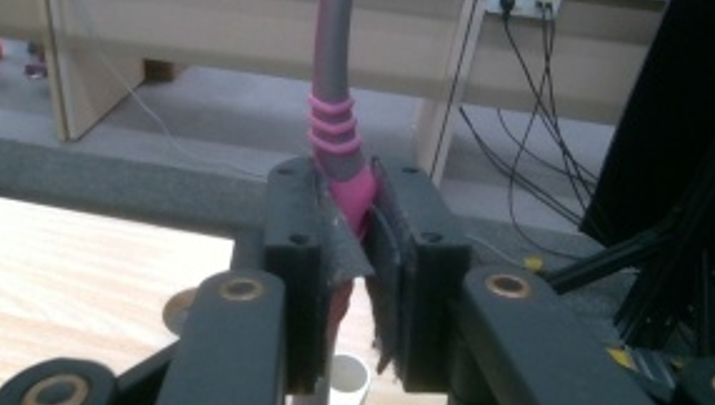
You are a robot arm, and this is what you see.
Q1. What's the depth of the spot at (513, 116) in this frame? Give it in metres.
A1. Approximately 2.19 meters.

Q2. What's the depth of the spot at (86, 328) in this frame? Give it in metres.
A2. Approximately 0.35 meters.

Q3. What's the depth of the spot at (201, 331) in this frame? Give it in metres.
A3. Approximately 0.06 meters.

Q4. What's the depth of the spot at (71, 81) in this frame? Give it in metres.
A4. Approximately 1.63 meters.

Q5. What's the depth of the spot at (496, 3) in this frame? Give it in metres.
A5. Approximately 1.38 meters.

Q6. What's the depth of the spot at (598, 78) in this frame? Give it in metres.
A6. Approximately 1.44 meters.

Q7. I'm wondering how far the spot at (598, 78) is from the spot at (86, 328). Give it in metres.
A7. Approximately 1.40 meters.

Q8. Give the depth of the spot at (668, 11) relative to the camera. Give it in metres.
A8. Approximately 1.05 meters.

